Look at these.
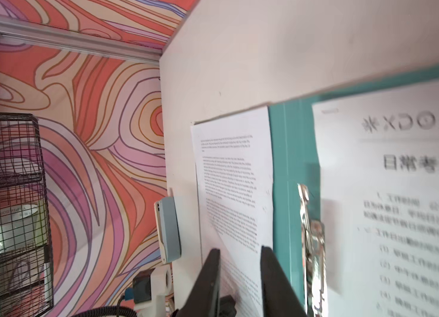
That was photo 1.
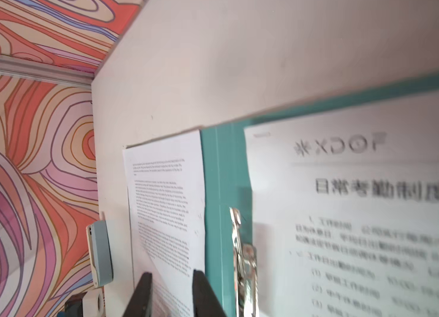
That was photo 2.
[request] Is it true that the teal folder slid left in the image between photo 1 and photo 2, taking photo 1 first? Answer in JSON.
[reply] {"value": "yes"}
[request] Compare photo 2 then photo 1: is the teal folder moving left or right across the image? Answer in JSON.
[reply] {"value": "right"}
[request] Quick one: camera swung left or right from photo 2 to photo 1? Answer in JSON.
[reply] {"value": "left"}
